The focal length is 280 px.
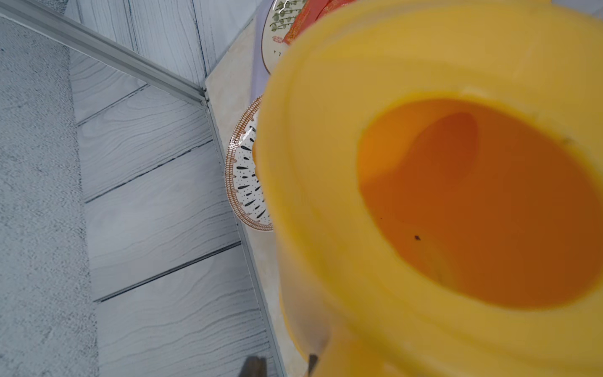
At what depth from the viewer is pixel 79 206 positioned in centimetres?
34.2

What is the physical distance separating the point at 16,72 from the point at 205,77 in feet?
1.088

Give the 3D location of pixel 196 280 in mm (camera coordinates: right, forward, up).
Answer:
(-160, 407, -132)

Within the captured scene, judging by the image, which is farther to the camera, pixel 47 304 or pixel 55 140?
pixel 55 140

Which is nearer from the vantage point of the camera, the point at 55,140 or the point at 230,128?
the point at 55,140

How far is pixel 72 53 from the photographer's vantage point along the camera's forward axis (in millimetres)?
460

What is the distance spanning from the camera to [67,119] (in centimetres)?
39.3

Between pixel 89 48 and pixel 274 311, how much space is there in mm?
520

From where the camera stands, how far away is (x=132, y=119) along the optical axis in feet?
1.567

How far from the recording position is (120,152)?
1.405 feet

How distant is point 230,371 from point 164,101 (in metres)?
0.478

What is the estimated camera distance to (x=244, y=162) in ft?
1.513

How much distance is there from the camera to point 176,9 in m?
0.511

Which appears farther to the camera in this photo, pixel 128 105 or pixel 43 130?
pixel 128 105

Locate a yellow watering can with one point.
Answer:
(478,198)

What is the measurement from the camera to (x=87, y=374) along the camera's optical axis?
0.858 ft

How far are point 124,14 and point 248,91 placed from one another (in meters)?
0.250

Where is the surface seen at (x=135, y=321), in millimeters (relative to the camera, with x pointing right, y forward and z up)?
(-203, 320, -152)
